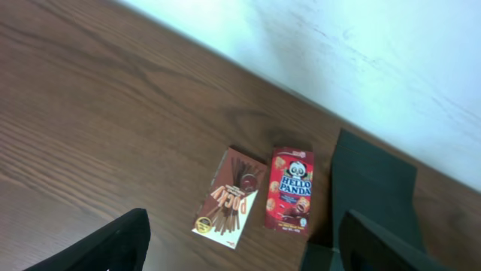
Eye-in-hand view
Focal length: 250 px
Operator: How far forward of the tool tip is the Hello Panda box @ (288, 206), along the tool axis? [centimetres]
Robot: 24.5 cm in the pointing direction.
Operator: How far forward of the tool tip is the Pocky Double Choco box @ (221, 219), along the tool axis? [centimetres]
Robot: 22.4 cm in the pointing direction.
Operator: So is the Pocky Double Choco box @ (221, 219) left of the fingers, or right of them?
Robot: I'm going with left.
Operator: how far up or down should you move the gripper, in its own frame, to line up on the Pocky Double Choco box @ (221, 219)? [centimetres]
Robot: The gripper should go 22.3 cm down.
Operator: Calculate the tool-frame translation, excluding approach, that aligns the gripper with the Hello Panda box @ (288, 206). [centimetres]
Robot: Shift 7.7 cm to the right and 21.4 cm down.
